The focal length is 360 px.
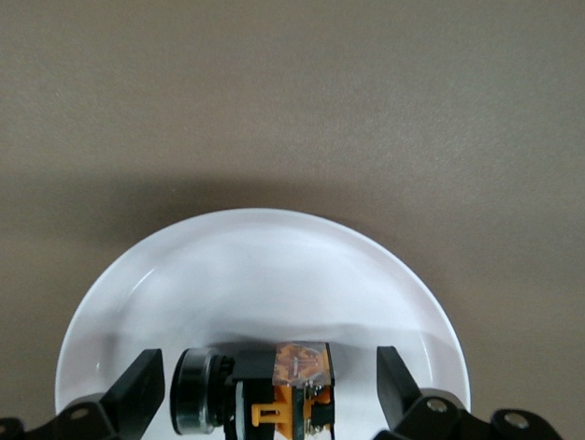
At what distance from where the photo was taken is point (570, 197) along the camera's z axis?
0.161 metres

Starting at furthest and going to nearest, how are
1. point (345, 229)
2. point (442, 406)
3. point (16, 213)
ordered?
1. point (16, 213)
2. point (345, 229)
3. point (442, 406)

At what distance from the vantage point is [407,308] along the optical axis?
0.522ft

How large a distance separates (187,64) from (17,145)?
89mm

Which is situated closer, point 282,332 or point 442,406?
point 442,406

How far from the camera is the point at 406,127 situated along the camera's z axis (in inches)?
6.30

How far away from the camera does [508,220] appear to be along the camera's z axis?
163 millimetres

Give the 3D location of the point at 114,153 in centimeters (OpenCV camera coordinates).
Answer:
(-8.2, -3.1, 16.6)

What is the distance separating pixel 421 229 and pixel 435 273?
0.072 feet

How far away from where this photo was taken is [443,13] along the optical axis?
0.154 metres

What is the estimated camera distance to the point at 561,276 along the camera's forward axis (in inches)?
6.51

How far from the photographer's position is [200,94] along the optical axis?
0.530 feet

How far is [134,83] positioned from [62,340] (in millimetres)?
129

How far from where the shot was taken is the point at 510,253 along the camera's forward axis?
165 mm

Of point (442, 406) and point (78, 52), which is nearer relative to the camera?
point (442, 406)

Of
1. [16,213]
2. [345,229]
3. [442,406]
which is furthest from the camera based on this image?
[16,213]

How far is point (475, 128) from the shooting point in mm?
159

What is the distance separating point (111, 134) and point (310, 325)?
127 mm

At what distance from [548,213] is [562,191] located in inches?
0.45

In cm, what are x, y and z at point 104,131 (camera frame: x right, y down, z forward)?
(-8.6, -4.0, 16.5)

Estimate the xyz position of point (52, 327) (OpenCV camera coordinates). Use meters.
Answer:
(-0.119, 0.053, 0.177)

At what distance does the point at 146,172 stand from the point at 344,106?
0.312ft
